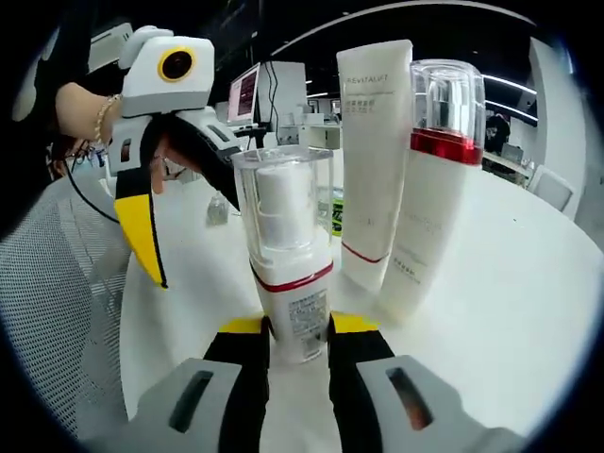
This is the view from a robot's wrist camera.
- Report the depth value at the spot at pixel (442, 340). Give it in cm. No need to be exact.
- 10 centimetres
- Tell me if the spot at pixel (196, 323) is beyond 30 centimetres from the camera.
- no
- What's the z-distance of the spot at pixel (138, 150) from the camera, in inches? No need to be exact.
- 4 inches
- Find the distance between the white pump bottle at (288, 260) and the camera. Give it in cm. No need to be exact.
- 6 centimetres
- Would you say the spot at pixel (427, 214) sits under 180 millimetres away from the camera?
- yes
